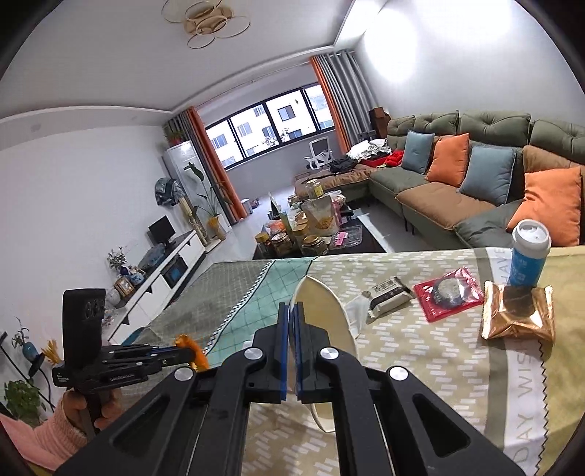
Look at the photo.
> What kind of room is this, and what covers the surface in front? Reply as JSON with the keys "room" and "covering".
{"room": "living room", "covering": "patterned tablecloth"}
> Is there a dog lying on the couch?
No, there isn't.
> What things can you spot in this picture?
I can see a blue can, several wrappers, a curved cream-coloured object, a sofa with cushions, a low table with jars, plants and a white cabinet.
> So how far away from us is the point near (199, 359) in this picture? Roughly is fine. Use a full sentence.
The camera depth at the point near (199, 359) is 0.2 metres.
